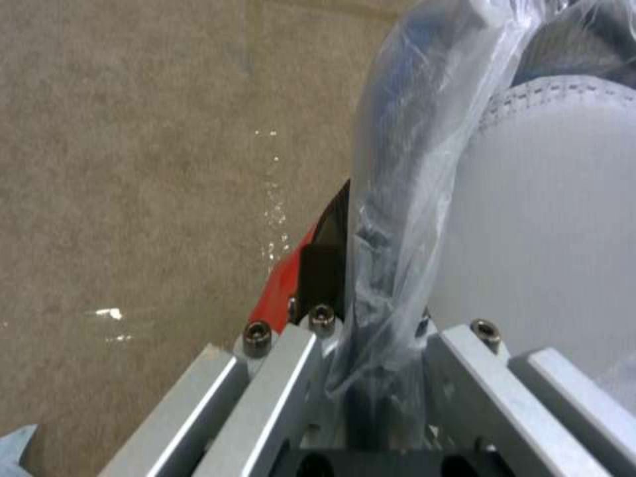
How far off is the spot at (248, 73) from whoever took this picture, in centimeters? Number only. 65.9
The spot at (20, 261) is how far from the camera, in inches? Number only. 16.5
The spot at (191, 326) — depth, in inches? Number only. 17.0
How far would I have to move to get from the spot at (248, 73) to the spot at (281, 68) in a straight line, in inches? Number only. 2.9
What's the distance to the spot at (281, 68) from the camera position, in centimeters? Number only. 68.4
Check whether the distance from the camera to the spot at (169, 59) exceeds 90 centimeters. no
